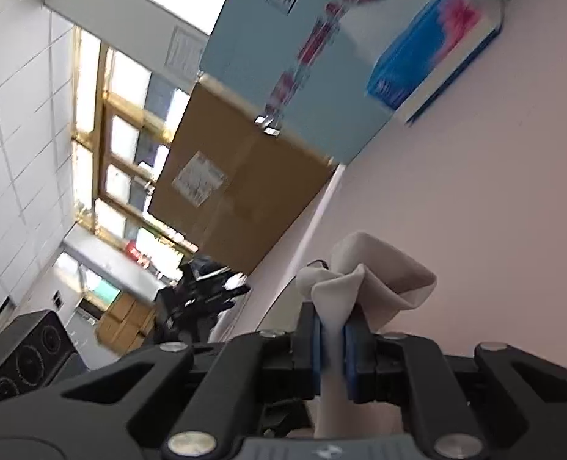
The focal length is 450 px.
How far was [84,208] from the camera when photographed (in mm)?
5124

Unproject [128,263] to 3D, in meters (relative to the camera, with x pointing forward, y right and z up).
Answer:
(5.345, -1.909, -0.420)

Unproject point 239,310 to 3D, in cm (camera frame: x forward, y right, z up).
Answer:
(86.4, -8.5, -15.6)

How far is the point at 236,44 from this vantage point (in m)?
0.603

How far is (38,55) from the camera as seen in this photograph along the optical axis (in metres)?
2.754

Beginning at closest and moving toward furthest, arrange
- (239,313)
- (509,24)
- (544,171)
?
(544,171)
(509,24)
(239,313)

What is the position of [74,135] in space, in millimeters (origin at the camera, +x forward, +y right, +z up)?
(4073, -2076, 899)

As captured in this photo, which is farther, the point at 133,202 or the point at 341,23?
the point at 133,202

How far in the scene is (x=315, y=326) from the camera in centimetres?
11.3

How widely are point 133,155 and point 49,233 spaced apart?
5.059ft

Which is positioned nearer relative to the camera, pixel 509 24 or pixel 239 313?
pixel 509 24

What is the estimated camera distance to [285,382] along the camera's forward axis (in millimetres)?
93

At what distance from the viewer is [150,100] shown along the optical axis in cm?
358.8

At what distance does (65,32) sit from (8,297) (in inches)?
116.56

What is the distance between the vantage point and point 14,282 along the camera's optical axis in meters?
4.300

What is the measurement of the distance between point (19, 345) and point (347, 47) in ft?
1.619

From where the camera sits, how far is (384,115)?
59.3 cm

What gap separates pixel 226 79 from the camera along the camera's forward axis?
2.167ft

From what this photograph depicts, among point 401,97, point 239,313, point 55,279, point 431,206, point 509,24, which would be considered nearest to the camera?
point 431,206

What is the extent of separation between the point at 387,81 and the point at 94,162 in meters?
4.382

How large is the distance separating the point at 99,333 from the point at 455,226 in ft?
18.709

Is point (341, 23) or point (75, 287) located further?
point (75, 287)

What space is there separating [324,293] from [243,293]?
0.794 metres
